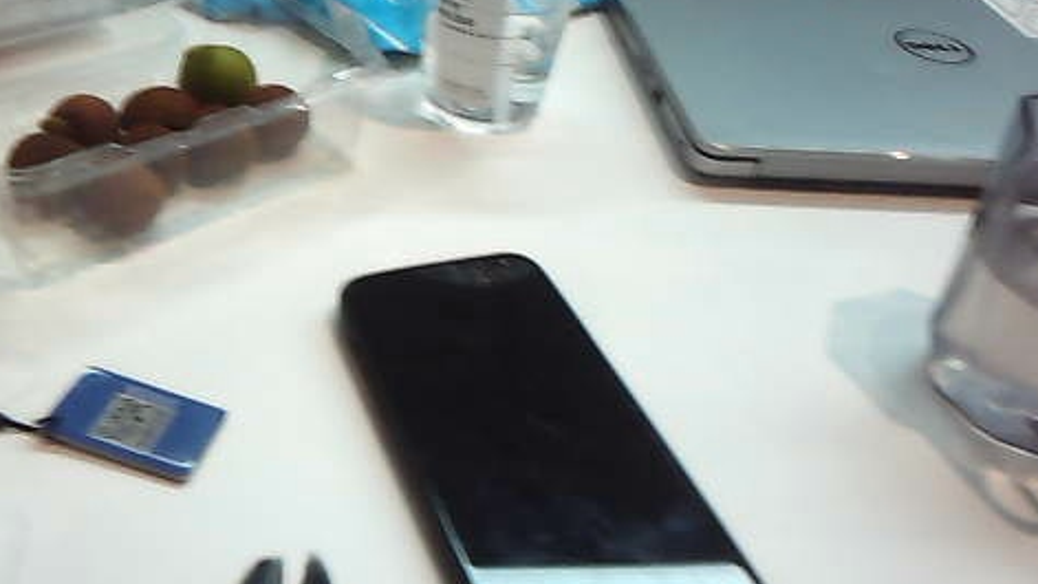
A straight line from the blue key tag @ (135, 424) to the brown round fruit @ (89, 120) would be 14.9cm long.
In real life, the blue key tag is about 4.9cm long.
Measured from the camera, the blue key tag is 30.8cm away.
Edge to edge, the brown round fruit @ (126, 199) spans 3.4cm.
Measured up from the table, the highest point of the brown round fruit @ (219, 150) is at 5.3cm.
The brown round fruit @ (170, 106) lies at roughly 41.7cm from the camera.
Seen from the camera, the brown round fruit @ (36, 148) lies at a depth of 38.3cm.
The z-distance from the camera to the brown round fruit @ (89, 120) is 40.8cm.
